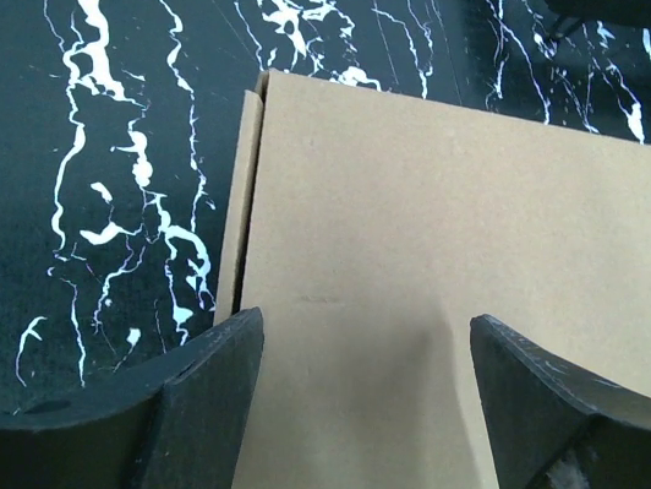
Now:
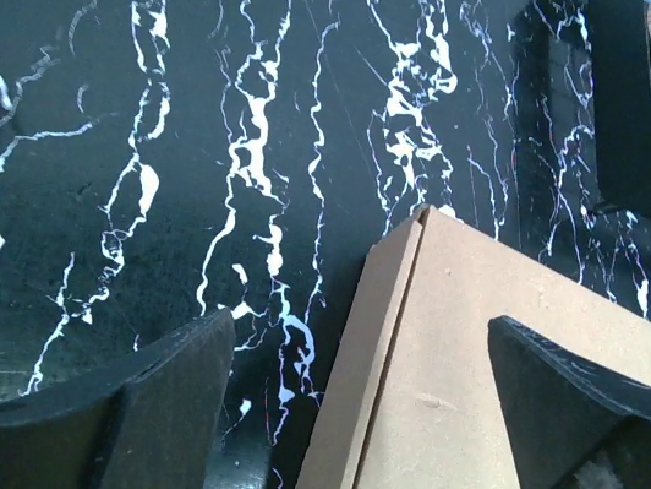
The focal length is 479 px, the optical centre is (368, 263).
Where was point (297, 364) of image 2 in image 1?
[191, 278]
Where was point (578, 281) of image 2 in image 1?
[543, 120]
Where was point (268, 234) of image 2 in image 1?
[129, 143]
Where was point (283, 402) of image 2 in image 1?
[180, 323]
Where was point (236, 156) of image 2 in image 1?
[74, 64]
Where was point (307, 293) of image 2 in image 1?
[190, 198]
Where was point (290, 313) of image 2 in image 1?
[172, 223]
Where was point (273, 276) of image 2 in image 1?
[143, 187]
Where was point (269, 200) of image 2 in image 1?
[124, 105]
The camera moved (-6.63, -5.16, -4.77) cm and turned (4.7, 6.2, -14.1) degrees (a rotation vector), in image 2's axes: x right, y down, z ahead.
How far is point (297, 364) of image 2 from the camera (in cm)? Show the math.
Same point in image 1: (191, 278)
Lens distortion: small
With the camera's turn undone = (191, 278) rotated by (-4.7, -6.2, 14.1) degrees = (126, 266)
Parallax in x = 126 - 297 = -171 px
Pixels from centre = 126 - 368 = -242 px
Depth = (focal length * move right - pixels from centre * move ahead) / parallax = (479 * (-6.63) - (-242) * (-4.77)) / (-171) = (-3175.77 - 1154.34) / (-171) = -4330.11 / (-171) = 25.3 cm
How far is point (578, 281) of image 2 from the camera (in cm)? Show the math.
Same point in image 1: (543, 120)
Lens distortion: small
With the camera's turn undone = (543, 120) rotated by (-4.7, -6.2, 14.1) degrees = (507, 204)
Parallax in y = 204 - 281 = -77 px
Pixels from centre = 204 - 263 = -59 px
Depth = (focal length * move down - pixels from centre * move ahead) / parallax = (479 * (-5.16) - (-59) * (-4.77)) / (-77) = (-2471.64 - 281.43) / (-77) = -2753.07 / (-77) = 35.8 cm
